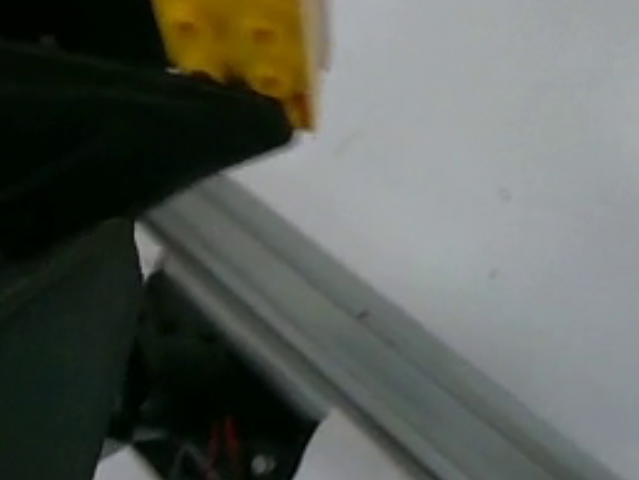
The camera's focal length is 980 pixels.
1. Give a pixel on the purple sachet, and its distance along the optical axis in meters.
not visible
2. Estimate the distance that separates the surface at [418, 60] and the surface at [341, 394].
about 0.19 meters
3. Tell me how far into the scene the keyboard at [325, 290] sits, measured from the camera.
no keyboard visible
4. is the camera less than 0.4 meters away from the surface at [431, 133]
no
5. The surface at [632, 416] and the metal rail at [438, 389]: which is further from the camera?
the metal rail at [438, 389]
